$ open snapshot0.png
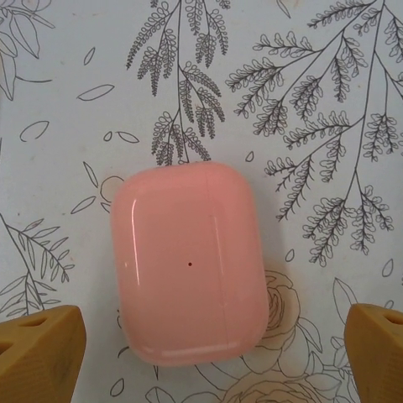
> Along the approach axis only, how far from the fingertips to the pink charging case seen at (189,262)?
0.008m
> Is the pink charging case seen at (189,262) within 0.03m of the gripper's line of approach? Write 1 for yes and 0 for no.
1
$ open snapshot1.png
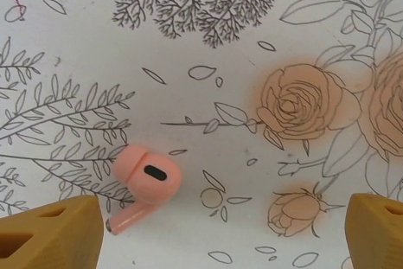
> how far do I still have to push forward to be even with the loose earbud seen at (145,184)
0.011m
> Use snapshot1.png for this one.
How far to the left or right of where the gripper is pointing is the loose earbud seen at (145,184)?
left by 0.024m
